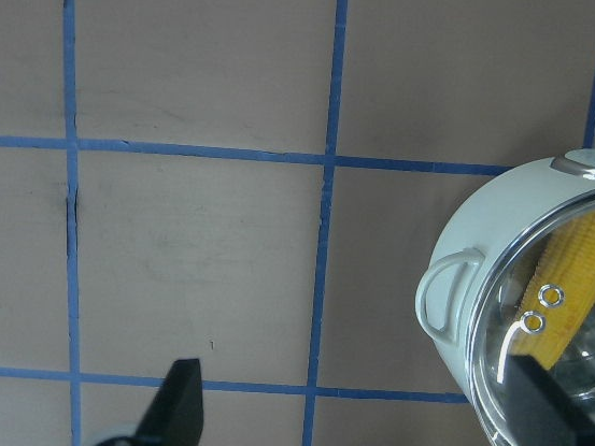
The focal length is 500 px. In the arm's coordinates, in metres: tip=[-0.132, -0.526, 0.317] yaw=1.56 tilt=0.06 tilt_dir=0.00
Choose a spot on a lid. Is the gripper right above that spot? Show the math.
Lid: at (567, 295)
Where the gripper would land: (323, 194)
Offset right in the picture ≈ 0.191 m
Offset up in the picture ≈ -0.068 m
Picture right, in the arm's axes = (cos(yaw), sin(yaw)) = (cos(1.56), sin(1.56)) = (0.011, 1.000)
Picture up, in the arm's axes = (-sin(yaw), cos(yaw)) = (-1.000, 0.011)
Move = offset right × picture right + offset up × picture up = 0.191 × (0.011, 1.000) + (-0.068) × (-1.000, 0.011) = (0.070, 0.190) m
Target = tip + move = (-0.132, -0.526) + (0.070, 0.190) = (-0.062, -0.336) m
Length of the move = √(0.070² + 0.190²) = 0.202 m
Lined up (within 0.02 m)? 0.202 ≥ 0.02, so no
